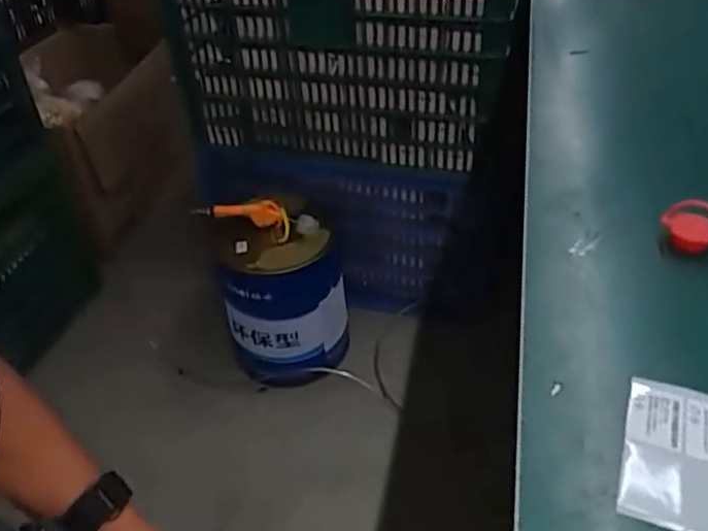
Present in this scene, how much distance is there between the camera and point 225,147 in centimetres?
123.6

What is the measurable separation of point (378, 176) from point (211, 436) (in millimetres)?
588

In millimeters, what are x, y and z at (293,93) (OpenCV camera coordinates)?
(-112, -318, 1142)

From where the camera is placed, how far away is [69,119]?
5.126 feet

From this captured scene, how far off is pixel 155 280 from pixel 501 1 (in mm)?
880

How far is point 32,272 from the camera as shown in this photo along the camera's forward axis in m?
1.271

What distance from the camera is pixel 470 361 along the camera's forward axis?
174.7cm

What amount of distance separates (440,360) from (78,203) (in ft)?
3.308

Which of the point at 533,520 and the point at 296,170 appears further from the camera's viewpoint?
the point at 296,170

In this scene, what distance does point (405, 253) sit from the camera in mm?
1301

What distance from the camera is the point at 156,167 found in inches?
53.85

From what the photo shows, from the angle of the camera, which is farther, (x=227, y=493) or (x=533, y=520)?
(x=227, y=493)

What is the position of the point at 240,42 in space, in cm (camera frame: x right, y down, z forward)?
(-19.6, -38.5, 106.6)

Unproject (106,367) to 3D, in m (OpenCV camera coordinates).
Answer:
(-0.496, 0.201, 1.285)

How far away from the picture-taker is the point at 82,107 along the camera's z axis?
1.573 meters

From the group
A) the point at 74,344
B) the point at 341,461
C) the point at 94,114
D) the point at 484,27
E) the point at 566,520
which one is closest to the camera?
the point at 566,520

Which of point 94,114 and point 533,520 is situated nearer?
point 533,520

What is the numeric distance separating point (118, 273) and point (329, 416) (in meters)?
0.541

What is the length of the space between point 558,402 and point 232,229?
0.850 meters

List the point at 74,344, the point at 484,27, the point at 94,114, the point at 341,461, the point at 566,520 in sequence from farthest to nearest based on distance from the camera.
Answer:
the point at 94,114, the point at 74,344, the point at 341,461, the point at 484,27, the point at 566,520

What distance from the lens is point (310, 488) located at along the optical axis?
3.683 feet

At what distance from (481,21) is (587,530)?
81.7cm

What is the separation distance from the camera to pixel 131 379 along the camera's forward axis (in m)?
1.288
